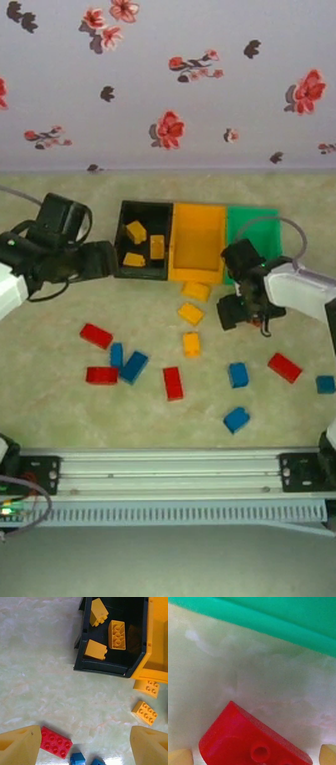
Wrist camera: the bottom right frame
Lining the jaws up with the green bin at (303,621) requires a translation of 0.6 inches right and 2.8 inches up.
The Euclidean distance from the gripper fingertips to the red curved brick at (253,755) is 0.8 inches.
